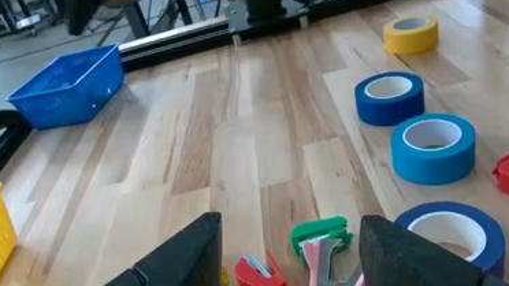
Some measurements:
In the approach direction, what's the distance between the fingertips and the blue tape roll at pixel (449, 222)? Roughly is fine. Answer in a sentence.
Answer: The gripper's remaining advance to be level with the blue tape roll at pixel (449, 222) is 6 inches.
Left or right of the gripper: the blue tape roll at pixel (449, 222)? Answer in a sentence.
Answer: In the photo, the blue tape roll at pixel (449, 222) is found to the right of the gripper.
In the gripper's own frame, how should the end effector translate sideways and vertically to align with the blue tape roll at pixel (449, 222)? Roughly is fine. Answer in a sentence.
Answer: The alignment correction needed for the blue tape roll at pixel (449, 222) in the gripper's own frame is 4 inches right and 3 inches down.
